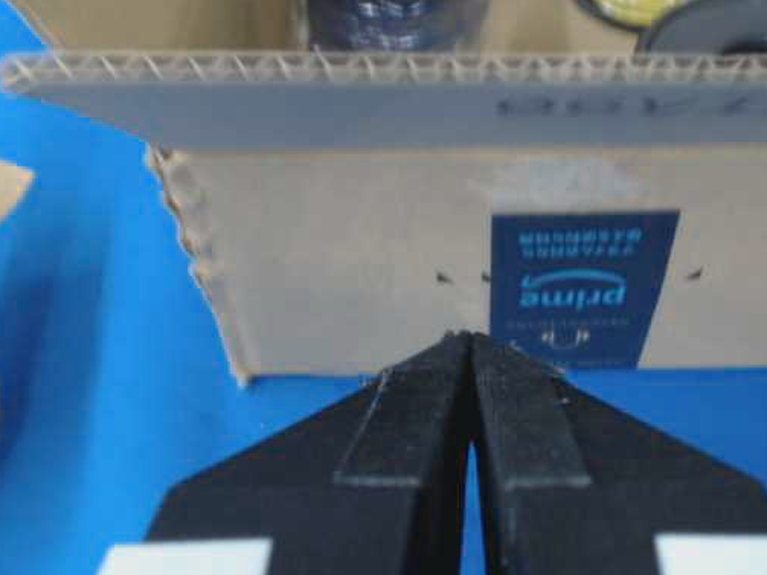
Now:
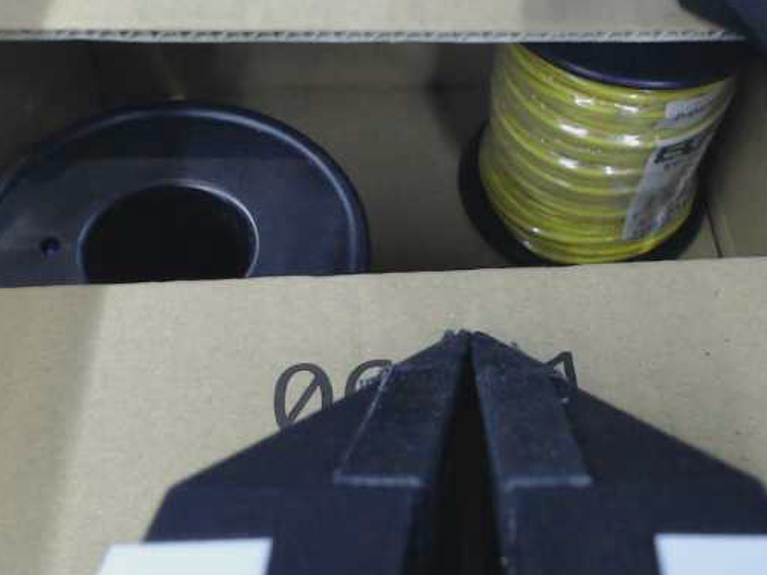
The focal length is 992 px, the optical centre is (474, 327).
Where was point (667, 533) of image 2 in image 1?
on the gripper
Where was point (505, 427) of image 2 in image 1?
on the gripper
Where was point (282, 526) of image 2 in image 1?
on the gripper
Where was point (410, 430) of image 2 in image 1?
on the gripper
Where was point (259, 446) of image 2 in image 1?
on the gripper
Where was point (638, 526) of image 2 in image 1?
on the gripper
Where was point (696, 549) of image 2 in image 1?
on the gripper
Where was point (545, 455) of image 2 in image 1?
on the gripper
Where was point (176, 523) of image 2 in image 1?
on the gripper
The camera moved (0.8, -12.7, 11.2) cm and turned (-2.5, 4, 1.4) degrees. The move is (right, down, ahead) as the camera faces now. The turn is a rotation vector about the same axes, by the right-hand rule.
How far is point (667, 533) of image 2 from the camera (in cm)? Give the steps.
Same point in image 1: it moves with the camera, so can't triangulate
Depth: about 8.6 cm
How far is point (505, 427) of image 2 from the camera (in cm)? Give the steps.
Same point in image 1: it moves with the camera, so can't triangulate
Depth: about 11.7 cm
